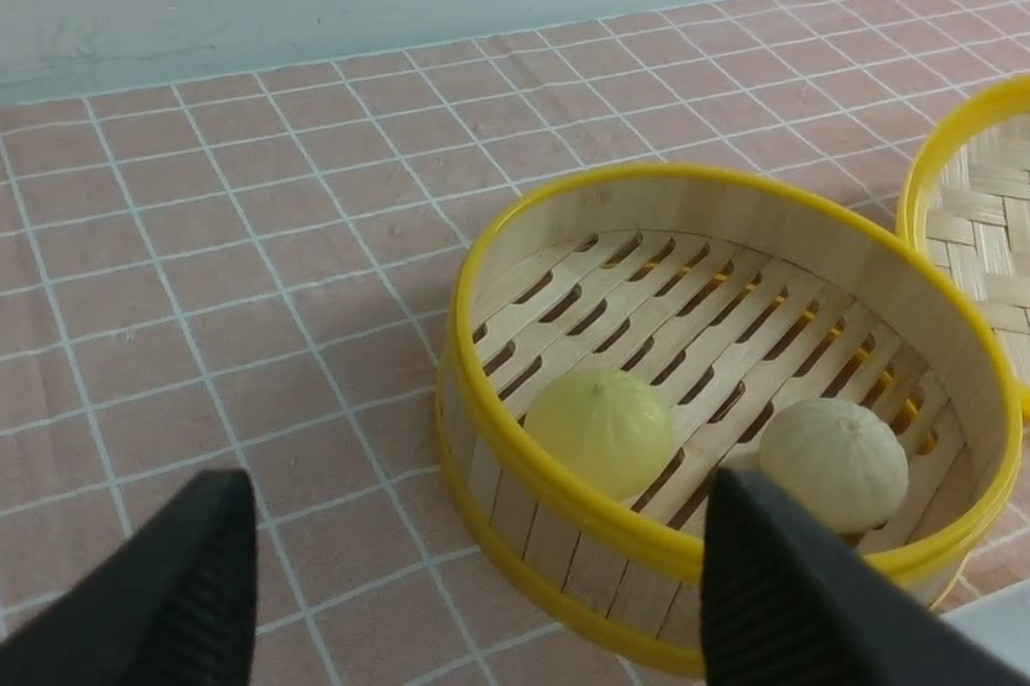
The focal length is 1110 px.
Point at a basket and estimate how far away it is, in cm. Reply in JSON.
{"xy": [686, 275], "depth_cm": 49.1}
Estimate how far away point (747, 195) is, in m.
0.505
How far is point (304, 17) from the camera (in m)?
0.682
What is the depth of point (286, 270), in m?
0.500
